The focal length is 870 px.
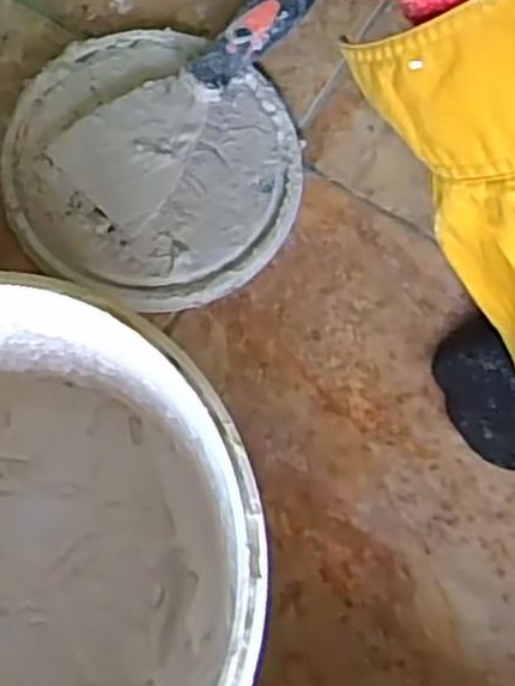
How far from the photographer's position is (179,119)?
1.633 feet

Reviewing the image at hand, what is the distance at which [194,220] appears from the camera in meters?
0.497

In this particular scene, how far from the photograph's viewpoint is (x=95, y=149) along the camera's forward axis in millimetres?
490

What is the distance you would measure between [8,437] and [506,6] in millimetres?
336

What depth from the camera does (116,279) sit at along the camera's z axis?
48.4cm

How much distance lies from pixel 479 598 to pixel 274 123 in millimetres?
275

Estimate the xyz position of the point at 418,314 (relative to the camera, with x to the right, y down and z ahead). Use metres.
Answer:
(0.090, -0.020, 0.514)

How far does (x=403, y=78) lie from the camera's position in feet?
0.867

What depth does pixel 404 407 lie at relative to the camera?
50.4 centimetres

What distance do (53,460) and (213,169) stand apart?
18.6 cm

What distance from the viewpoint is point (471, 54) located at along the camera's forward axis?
0.244 meters

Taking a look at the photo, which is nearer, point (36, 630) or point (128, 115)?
point (36, 630)

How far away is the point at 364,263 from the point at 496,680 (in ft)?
0.706

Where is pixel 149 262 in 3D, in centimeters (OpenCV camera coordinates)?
(-6.2, -4.7, 48.9)

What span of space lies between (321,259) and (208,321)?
0.077 metres

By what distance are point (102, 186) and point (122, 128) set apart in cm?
3.7

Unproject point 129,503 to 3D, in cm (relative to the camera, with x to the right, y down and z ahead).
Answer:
(-6.7, 7.9, 46.8)

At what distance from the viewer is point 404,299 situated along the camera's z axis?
51.7 centimetres

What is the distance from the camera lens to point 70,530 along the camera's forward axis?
462mm
